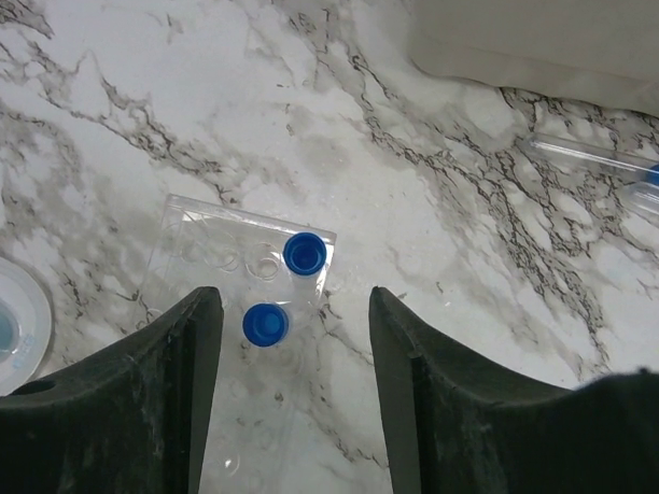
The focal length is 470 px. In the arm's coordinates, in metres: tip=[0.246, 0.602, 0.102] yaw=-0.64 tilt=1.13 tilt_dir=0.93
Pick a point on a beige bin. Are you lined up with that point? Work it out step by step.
Beige bin: at (642, 44)
Spot straight below the gripper: (300, 319)
Error right in the picture ≈ 0.137 m
Error up in the picture ≈ 0.101 m
Picture right, in the arm's axes = (cos(yaw), sin(yaw)) = (cos(-0.64), sin(-0.64)) = (0.802, -0.597)
Picture up, in the arm's axes = (-sin(yaw), cos(yaw)) = (0.597, 0.802)
Move = error right × picture right + error up × picture up = 0.137 × (0.802, -0.597) + 0.101 × (0.597, 0.802) = (0.170, -0.001) m
New position = tip + move = (0.246, 0.602) + (0.170, -0.001) = (0.416, 0.601) m
Distance to move = √(0.170² + (-0.001)²) = 0.170 m
Lined up (within 0.02 m)? 0.170 ≥ 0.02, so no
